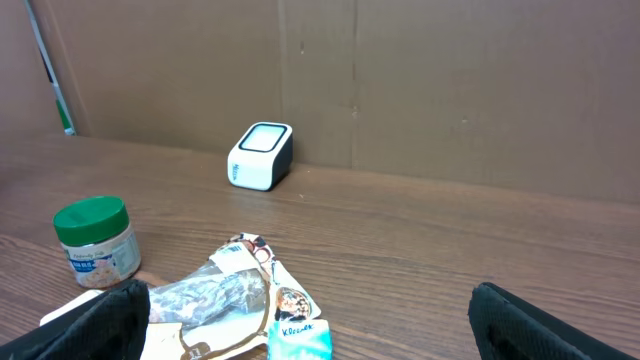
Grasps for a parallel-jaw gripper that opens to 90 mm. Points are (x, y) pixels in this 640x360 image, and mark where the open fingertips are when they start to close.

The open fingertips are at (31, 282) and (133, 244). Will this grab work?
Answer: No

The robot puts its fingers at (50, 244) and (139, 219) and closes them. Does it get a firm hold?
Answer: Yes

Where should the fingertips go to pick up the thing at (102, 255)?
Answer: [[49, 251], [140, 222]]

